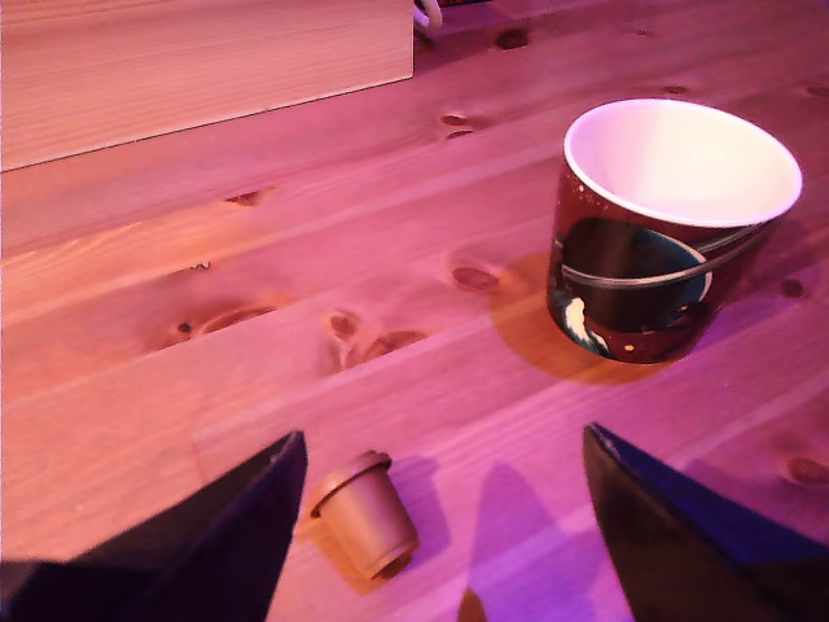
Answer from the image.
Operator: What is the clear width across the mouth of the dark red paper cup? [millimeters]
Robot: 76 mm
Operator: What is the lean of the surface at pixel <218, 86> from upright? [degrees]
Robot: 2°
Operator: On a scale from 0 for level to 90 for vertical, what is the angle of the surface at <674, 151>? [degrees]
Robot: 81°
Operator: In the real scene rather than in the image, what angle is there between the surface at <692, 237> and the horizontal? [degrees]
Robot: 84°
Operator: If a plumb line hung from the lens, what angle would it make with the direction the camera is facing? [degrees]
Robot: 43°
